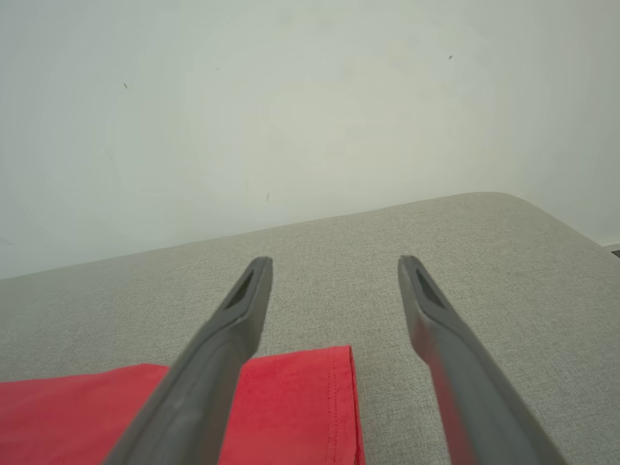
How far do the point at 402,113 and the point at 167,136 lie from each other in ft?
1.40

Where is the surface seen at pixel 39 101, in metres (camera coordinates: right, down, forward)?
(-0.461, -0.225, 0.569)

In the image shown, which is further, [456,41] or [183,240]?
[183,240]

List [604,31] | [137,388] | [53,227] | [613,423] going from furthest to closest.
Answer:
[53,227] > [604,31] > [137,388] > [613,423]

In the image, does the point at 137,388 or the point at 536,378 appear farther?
the point at 137,388

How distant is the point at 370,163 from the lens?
60.6 centimetres

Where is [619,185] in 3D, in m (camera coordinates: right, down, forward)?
(0.684, -0.104, 0.615)

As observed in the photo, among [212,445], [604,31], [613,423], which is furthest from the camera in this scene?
[604,31]

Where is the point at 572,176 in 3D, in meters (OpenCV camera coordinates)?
(0.557, -0.119, 0.608)

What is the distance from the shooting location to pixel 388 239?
1.300 ft

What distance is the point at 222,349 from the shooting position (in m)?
0.07

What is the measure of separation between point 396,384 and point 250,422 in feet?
0.35

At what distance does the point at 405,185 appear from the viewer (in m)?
0.62

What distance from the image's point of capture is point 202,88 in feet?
1.82

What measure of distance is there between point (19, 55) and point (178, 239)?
397mm

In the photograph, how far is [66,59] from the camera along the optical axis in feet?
1.77

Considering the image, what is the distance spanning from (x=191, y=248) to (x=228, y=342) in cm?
43.5

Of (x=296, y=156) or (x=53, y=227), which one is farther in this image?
(x=53, y=227)

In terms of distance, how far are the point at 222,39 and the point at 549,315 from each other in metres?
0.58

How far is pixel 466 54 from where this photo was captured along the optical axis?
51.6 centimetres

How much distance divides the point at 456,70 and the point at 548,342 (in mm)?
482

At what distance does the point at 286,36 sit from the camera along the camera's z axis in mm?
517

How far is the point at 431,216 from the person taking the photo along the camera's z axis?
1.420 ft
